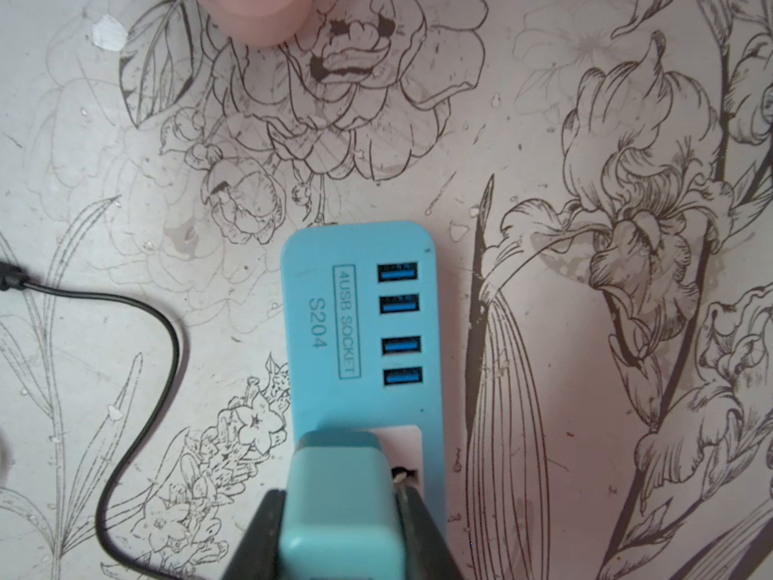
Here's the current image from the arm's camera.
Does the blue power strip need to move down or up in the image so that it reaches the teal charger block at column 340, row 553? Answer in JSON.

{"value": "down"}

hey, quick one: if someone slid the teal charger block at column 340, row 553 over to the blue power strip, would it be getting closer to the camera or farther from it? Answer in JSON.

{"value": "farther"}

